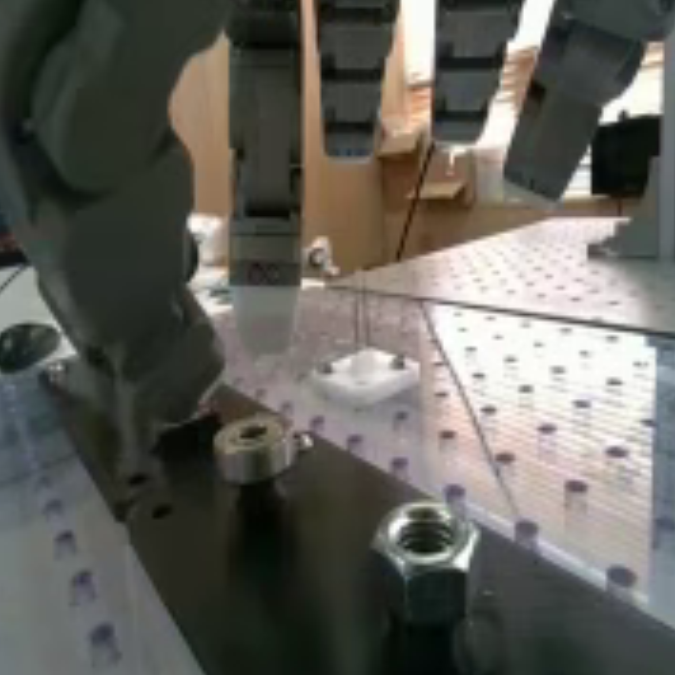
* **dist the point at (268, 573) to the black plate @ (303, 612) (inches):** 0.6
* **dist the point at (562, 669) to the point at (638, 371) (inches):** 6.4
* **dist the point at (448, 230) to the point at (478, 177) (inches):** 12.0
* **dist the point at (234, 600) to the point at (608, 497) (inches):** 4.1
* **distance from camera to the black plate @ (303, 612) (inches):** 4.4
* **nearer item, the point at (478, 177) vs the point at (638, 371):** point at (638, 371)
